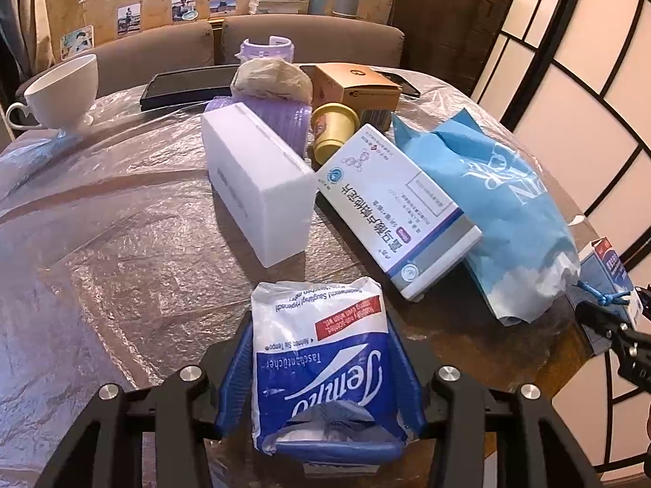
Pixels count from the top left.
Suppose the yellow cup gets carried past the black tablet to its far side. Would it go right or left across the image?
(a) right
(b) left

b

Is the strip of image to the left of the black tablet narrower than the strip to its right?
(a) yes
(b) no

a

